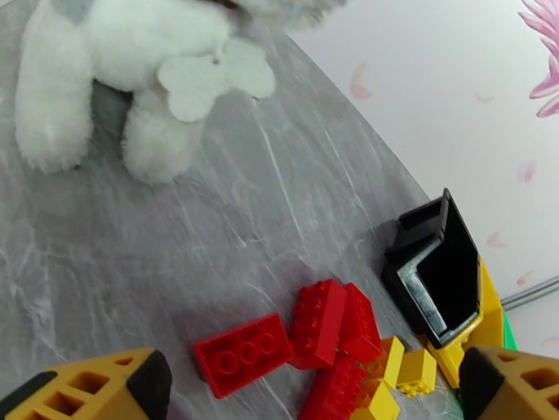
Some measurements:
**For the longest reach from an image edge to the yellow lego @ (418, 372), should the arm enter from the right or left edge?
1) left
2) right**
1

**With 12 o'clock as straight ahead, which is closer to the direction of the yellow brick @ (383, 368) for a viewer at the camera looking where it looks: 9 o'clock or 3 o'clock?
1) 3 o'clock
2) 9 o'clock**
1

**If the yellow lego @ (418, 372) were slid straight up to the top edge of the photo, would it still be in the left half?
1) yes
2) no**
2

